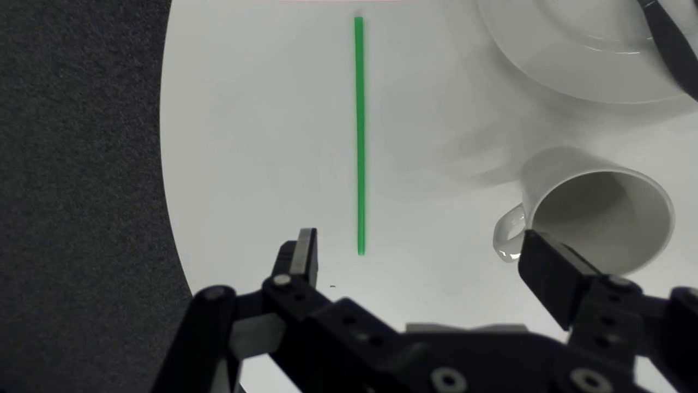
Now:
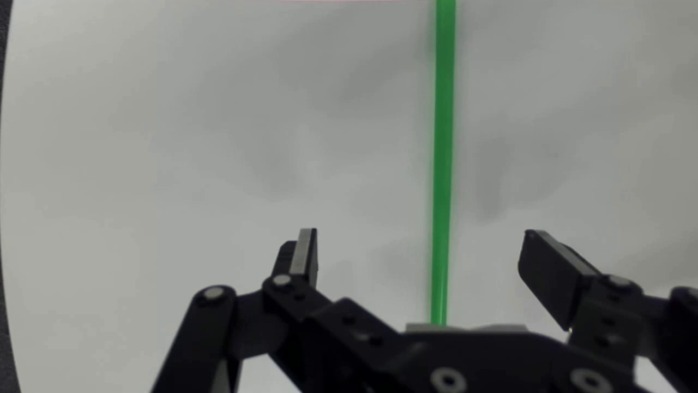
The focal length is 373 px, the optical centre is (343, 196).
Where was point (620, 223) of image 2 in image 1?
[443, 124]
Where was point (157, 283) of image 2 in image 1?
[234, 153]
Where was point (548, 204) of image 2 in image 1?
[410, 115]
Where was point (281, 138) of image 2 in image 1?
[290, 81]
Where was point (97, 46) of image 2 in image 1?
[206, 36]
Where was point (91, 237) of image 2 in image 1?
[203, 129]
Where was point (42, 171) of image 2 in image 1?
[180, 96]
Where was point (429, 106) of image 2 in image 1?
[355, 67]
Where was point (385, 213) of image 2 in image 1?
[338, 118]
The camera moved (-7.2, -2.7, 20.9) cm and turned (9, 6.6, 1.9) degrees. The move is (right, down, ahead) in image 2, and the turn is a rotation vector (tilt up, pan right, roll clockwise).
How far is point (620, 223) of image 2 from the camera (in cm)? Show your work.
Match in image 1: (443, 124)
Lens distortion: small
With the camera's turn undone = (443, 124) rotated by (-9, -6.6, -1.9) degrees = (395, 182)
Shift in x = 395 − 620 = -225 px
Pixels from centre = 395 − 343 = 52 px
Depth = (focal length × move right − pixels from centre × move ahead) / shift = (373 × (-7.2) − 52 × 20.9) / (-225) = (-2685.6 − 1086.8) / (-225) = -3772.4 / (-225) = 16.8 cm
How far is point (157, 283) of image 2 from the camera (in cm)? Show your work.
Match in image 1: (234, 153)
Lens distortion: small
With the camera's turn undone = (234, 153) rotated by (-9, -6.6, -1.9) degrees = (186, 216)
Shift in y = 216 − 283 = -67 px
Pixels from centre = 216 − 196 = 20 px
Depth = (focal length × move down − pixels from centre × move ahead) / shift = (373 × (-2.7) − 20 × 20.9) / (-67) = (-1007.1 − 418) / (-67) = -1425.1 / (-67) = 21.3 cm
